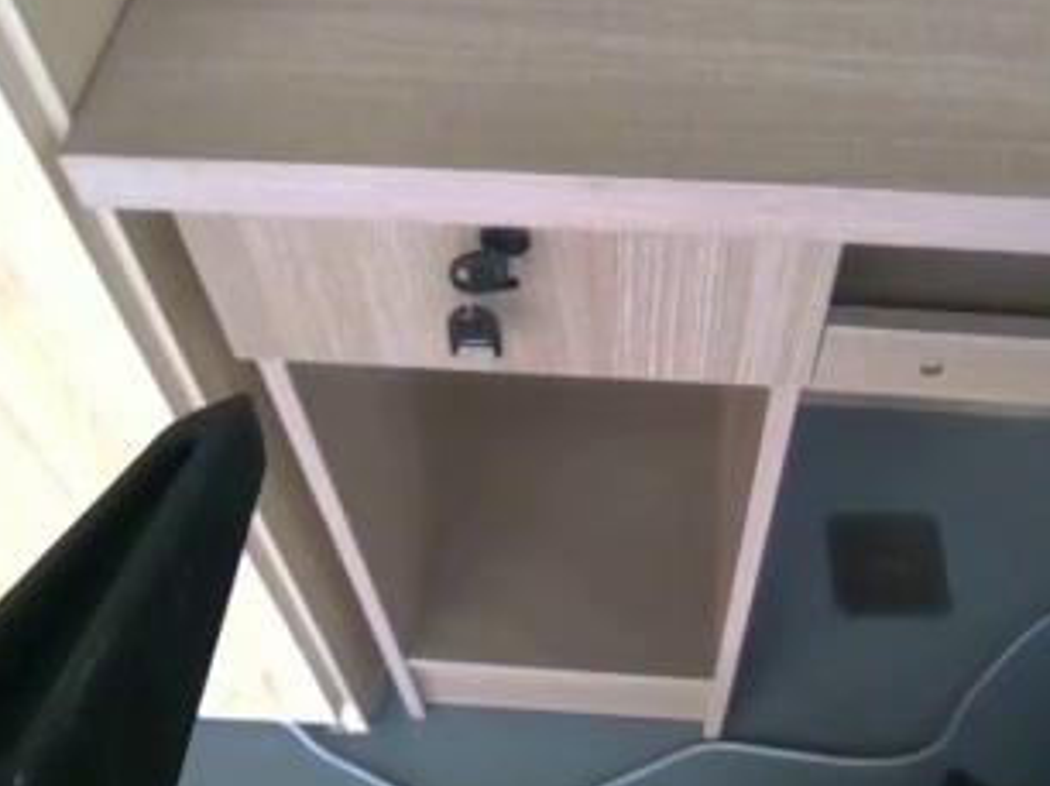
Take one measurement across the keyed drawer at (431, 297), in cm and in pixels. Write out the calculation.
Physical size: about 27.8 cm
Opposite edges: (208, 288), (821, 313)
Size in the image = sqrt((821 - 208)^2 + (313 - 288)^2) = 614 px
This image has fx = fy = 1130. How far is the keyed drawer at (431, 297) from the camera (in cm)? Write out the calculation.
Depth = focal length * physical size / size in the image = 1130 * 27.8 / 614 = 51.2 cm
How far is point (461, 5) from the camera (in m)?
0.484
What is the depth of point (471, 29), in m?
0.475
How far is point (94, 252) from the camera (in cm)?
47.6
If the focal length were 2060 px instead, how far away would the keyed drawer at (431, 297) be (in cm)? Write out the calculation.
Depth = focal length * physical size / size in the image = 2060 * 27.8 / 614 = 93.3 cm
